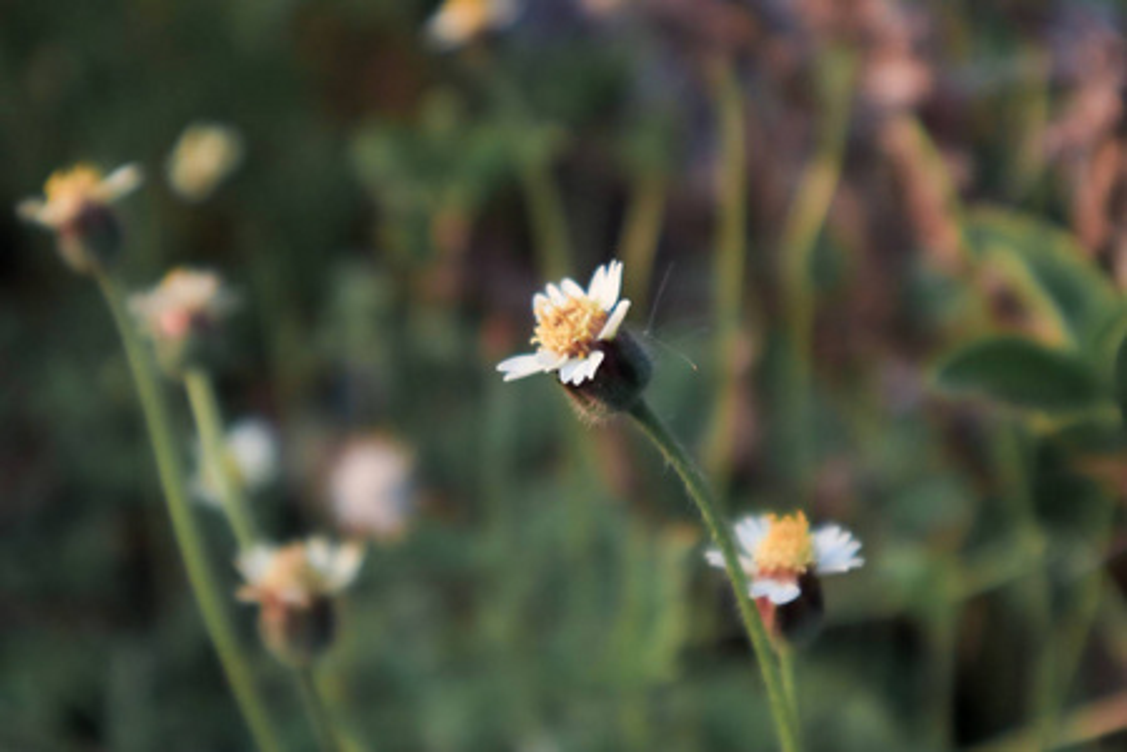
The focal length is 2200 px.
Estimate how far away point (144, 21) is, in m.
0.423
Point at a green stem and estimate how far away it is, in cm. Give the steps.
Pixel: (805, 254)
Opposite edges: (800, 495), (835, 53)
Apparent size = sqrt((835 - 800)^2 + (495 - 53)^2) = 443 px
True size ≈ 6.4 cm
Distance = focal length * true size / apparent size = 2200 * 6.4 / 443 = 31.8 cm
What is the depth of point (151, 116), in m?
0.408
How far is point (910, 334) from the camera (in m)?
0.335
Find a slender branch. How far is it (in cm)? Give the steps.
Pixel: (219, 454)
Opposite edges: (191, 369), (249, 547)
Apparent size = sqrt((249 - 191)^2 + (547 - 369)^2) = 187 px
True size ≈ 2.1 cm
Distance = focal length * true size / apparent size = 2200 * 2.1 / 187 = 24.7 cm
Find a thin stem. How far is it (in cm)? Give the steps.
Pixel: (730, 266)
Opposite edges: (725, 487), (730, 61)
Apparent size = sqrt((730 - 725)^2 + (487 - 61)^2) = 426 px
True size ≈ 5.9 cm
Distance = focal length * true size / apparent size = 2200 * 5.9 / 426 = 30.5 cm
